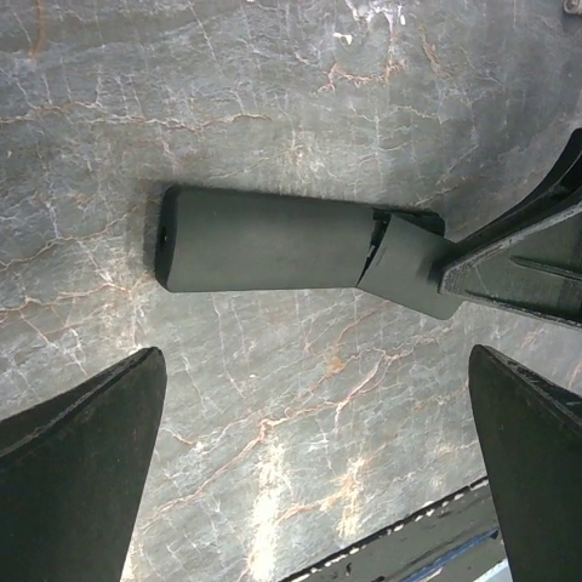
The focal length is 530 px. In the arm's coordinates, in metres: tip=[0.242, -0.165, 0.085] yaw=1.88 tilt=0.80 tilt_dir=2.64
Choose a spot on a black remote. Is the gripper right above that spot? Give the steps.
Black remote: pixel (268, 239)
Where the gripper would land: (209, 291)
Gap right in the picture ≈ 0.024 m
Gap up in the picture ≈ 0.017 m
Picture right, in the arm's axes = (cos(yaw), sin(yaw)) = (cos(1.88), sin(1.88)) = (-0.304, 0.953)
Picture up, in the arm's axes = (-sin(yaw), cos(yaw)) = (-0.953, -0.304)
Move = gap right · picture right + gap up · picture up = 0.024 · (-0.304, 0.953) + 0.017 · (-0.953, -0.304) = (-0.023, 0.018) m
New position = tip + move = (0.242, -0.165) + (-0.023, 0.018) = (0.219, -0.147) m
Length of the move = √((-0.023)² + 0.018²) = 0.029 m
Lined up (within 0.02 m)? 0.029 ≥ 0.02, so no
